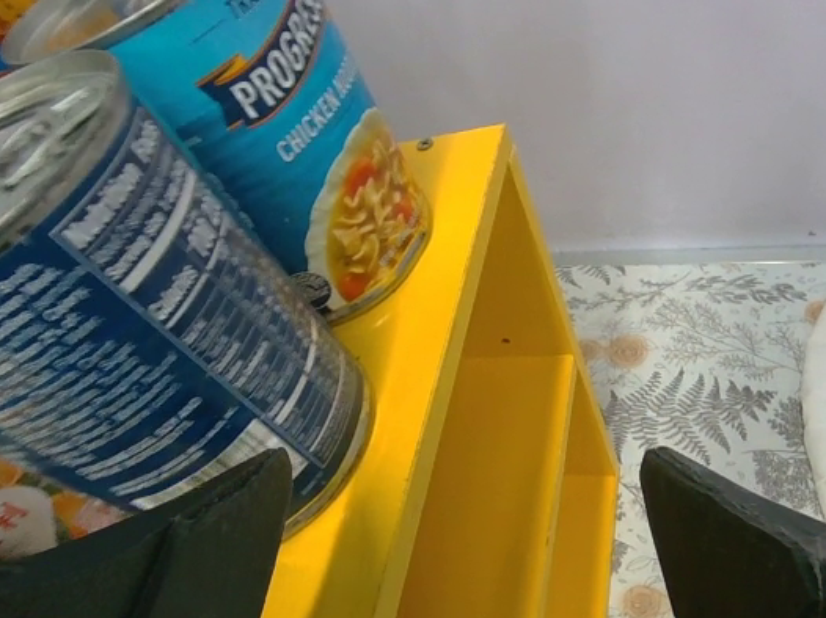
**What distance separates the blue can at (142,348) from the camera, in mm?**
Around 124 mm

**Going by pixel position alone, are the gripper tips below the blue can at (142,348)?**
Yes

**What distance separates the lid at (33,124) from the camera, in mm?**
Around 133 mm

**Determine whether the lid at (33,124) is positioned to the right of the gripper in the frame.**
No

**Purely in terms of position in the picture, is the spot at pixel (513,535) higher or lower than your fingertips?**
Lower

